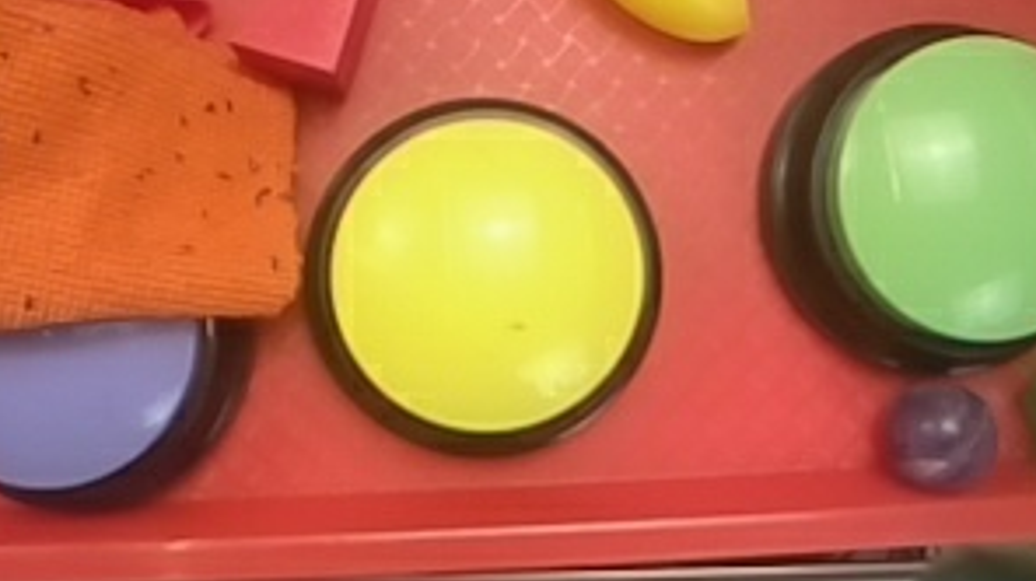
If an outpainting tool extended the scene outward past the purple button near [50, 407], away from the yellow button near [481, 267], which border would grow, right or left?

Left.

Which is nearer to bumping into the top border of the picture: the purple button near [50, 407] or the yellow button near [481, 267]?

The yellow button.

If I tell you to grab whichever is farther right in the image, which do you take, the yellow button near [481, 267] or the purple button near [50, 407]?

The yellow button.

